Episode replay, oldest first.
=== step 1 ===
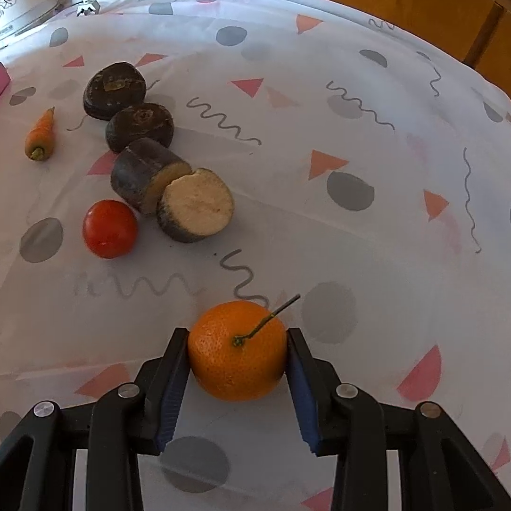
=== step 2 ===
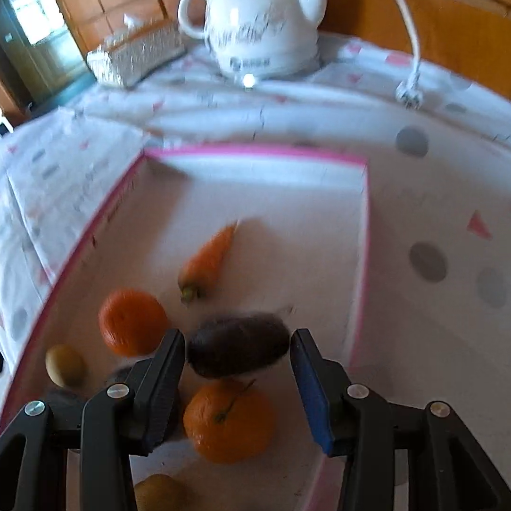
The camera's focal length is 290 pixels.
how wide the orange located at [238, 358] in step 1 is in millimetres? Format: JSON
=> {"answer_mm": 38}
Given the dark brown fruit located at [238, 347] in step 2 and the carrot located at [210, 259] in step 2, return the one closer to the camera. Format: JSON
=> {"answer": "dark brown fruit"}
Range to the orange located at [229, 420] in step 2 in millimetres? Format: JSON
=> {"answer_mm": 104}
